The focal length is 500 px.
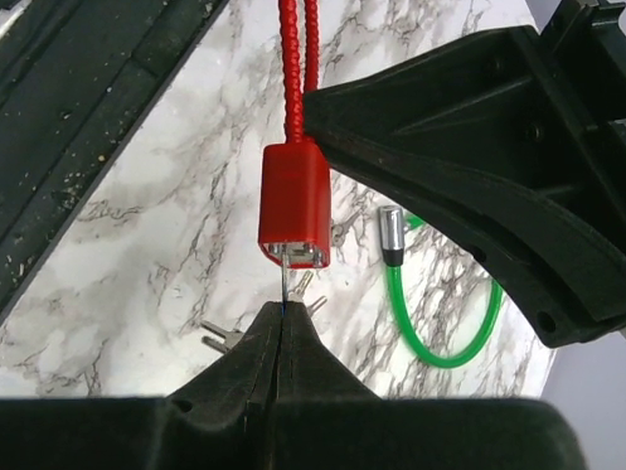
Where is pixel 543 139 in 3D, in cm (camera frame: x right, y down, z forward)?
(7.4, -3.1, 15.9)

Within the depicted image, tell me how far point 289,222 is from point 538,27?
702mm

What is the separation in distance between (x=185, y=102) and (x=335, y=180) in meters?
0.15

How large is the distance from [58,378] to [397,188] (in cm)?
25.9

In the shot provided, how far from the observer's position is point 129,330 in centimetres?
33.5

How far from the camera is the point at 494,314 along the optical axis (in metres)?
0.63

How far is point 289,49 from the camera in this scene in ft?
0.48

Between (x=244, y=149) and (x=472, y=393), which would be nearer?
(x=244, y=149)

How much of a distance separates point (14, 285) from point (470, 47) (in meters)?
0.28

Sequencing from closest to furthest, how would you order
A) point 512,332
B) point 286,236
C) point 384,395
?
point 286,236, point 384,395, point 512,332

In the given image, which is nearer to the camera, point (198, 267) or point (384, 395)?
point (198, 267)

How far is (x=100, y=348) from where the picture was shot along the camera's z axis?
323mm

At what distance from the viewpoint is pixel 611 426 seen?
690 millimetres

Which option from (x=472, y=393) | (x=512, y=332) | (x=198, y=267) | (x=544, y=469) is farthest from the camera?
(x=512, y=332)

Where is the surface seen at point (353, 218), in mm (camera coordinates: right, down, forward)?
(37, -15, 462)

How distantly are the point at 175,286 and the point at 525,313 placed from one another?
25.2cm

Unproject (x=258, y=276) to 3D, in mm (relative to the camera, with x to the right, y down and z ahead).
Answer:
(-44, 34, 401)

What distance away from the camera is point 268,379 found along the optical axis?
0.09 meters

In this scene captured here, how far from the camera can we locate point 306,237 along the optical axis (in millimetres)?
136

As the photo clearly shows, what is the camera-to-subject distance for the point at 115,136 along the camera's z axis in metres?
0.32

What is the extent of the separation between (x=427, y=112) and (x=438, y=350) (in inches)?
17.86

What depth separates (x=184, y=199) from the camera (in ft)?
1.16
